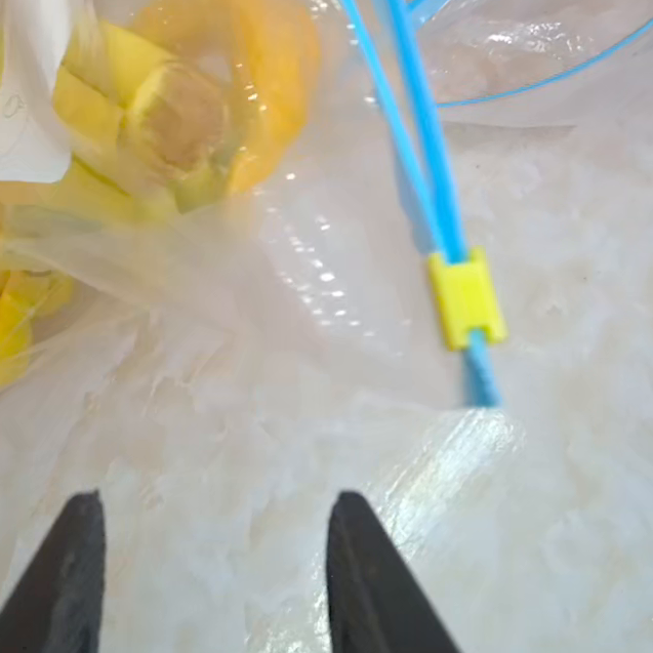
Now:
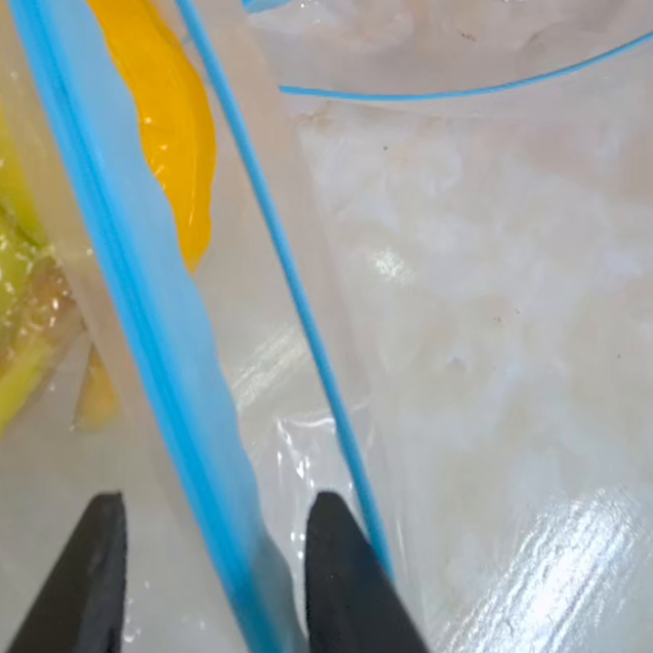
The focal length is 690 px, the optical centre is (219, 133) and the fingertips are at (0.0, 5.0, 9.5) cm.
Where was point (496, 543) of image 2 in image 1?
[605, 432]
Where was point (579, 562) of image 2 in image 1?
out of view
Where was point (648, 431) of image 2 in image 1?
out of view
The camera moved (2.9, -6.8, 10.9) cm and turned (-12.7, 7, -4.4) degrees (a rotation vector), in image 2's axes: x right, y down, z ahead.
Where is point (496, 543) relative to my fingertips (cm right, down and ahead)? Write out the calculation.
Match in image 1: (605, 432)
Lens distortion: small
Corrected for the turn = (605, 432) rotated by (12.7, -7, 4.4) degrees = (464, 275)
Disparity in y = 275 - 543 = -268 px
Pixels from centre = 275 - 133 = 142 px
Depth = (focal length * move down - pixels from centre * move ahead) / disparity = (690 * (-6.8) - 142 * 10.9) / (-268) = (-4692 - 1547.8) / (-268) = -6239.8 / (-268) = 23.3 cm
Right of the camera ~ 9.4 cm
Down from the camera ~ 13.0 cm
From the fingertips = (right, down, depth) - fingertips = (9.4, 13.0, 23.3) - (0.0, 5.0, 9.5) = (9.4, 8.0, 13.8) cm
Is that point where the fingertips would close? no
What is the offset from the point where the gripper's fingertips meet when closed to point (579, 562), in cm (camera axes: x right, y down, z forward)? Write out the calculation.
Match in image 1: out of view, so can't triangulate
Estimated depth ~ 23.6 cm
Right of the camera ~ 12.4 cm
Down from the camera ~ 13.8 cm
From the fingertips = (right, down, depth) - fingertips = (12.4, 13.8, 23.6) - (0.0, 5.0, 9.5) = (12.4, 8.8, 14.1) cm
Is that point where the fingertips would close? no
